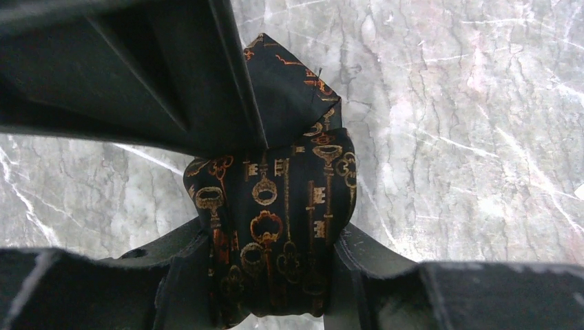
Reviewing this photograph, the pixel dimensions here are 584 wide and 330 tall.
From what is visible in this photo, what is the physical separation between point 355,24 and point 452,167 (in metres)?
0.093

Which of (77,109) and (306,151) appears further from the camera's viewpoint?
(306,151)

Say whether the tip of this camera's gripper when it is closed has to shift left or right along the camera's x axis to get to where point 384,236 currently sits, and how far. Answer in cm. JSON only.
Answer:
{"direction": "right", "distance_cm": 5.5}

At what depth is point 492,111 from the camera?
0.518ft

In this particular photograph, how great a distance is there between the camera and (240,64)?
7.4cm

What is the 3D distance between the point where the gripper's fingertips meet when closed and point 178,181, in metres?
0.056

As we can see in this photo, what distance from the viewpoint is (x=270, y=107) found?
0.147 m

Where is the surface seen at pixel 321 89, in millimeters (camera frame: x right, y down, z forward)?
(16, -39, 152)

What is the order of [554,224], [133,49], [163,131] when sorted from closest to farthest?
[133,49]
[163,131]
[554,224]

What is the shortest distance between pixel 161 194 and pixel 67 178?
2.08 inches

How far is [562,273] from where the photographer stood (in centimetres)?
3.8

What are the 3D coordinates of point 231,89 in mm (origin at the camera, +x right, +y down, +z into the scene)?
(-17, -22, 84)

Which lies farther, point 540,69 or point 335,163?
point 540,69

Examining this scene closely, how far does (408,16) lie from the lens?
16.1 centimetres

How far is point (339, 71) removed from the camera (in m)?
0.160

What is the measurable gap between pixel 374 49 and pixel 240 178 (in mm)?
108

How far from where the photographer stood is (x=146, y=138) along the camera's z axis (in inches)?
3.62

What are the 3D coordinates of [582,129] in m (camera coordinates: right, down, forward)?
(0.155, -0.020, 0.157)

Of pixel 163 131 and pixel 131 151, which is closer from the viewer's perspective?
pixel 163 131

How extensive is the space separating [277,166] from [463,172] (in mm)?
108

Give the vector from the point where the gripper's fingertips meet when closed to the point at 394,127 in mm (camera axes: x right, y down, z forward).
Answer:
(61, -38, 9)

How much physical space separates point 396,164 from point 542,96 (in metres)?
0.087

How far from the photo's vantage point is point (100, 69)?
70 mm

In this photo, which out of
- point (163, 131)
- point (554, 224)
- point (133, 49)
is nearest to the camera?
point (133, 49)

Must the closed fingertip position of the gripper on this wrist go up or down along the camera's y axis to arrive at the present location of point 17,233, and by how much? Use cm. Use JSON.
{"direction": "down", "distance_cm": 1.9}

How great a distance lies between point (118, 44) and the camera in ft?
0.200

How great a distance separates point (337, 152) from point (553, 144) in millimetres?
131
